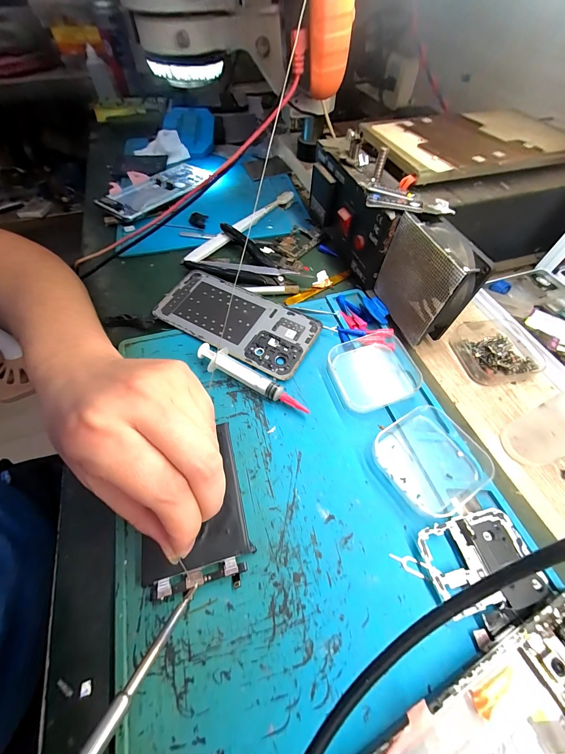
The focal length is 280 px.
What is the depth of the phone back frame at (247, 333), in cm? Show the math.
Edge pixels: (172, 289), (305, 355)
True span across the view: about 14.4 cm
Apparent span = sqrt((305 - 172)^2 + (355 - 289)^2) = 148 px
Depth = focal length * true span / apparent span = 280 * 14.4 / 148 = 27.2 cm
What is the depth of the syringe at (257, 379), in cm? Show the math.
Edge pixels: (197, 357), (308, 409)
True span across the view: about 10.3 cm
Apparent span = sqrt((308 - 197)^2 + (409 - 357)^2) = 123 px
Depth = focal length * true span / apparent span = 280 * 10.3 / 123 = 23.4 cm
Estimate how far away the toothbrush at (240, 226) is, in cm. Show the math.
Edge pixels: (188, 261), (294, 195)
True span across the view: about 15.8 cm
Apparent span = sqrt((294 - 188)^2 + (261 - 195)^2) = 125 px
Depth = focal length * true span / apparent span = 280 * 15.8 / 125 = 35.4 cm
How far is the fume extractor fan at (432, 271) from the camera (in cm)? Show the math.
Edge pixels: (460, 232), (391, 318)
True span across the view: about 9.5 cm
Apparent span = sqrt((460 - 391)^2 + (318 - 232)^2) = 110 px
Depth = focal length * true span / apparent span = 280 * 9.5 / 110 = 24.2 cm
